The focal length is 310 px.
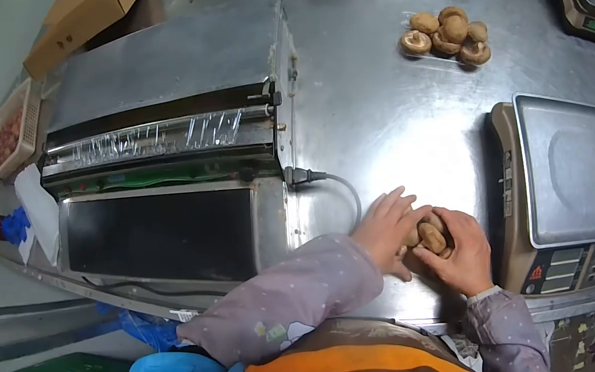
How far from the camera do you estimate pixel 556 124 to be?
368 mm

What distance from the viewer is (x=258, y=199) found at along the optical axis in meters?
0.431

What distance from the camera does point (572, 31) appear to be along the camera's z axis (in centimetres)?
48.9

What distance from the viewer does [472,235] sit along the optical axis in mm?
379

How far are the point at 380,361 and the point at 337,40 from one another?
21.93 inches

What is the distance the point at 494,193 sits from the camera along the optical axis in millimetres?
454

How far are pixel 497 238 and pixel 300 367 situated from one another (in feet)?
1.343

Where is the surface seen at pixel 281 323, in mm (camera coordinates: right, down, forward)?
(-19, 130, 278)

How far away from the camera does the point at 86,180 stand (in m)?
0.459

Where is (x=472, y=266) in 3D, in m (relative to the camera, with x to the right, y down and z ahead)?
(0.231, 0.108, 0.360)

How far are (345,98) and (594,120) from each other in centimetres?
47.3

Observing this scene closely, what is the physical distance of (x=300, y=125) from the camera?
1.815 ft

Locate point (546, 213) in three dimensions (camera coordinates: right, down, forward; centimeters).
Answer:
(36.1, 3.8, 34.9)

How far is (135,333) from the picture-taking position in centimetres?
101.4

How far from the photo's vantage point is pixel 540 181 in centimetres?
35.9
